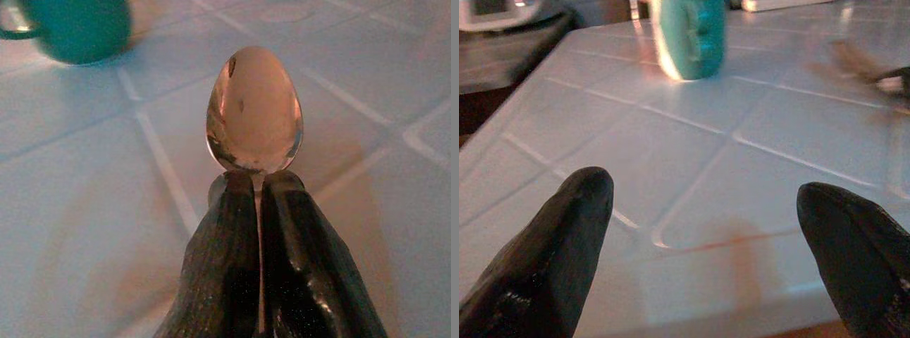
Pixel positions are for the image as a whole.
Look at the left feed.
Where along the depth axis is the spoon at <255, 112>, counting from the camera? 118mm, roughly.
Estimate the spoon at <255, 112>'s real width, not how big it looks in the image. roughly 41mm
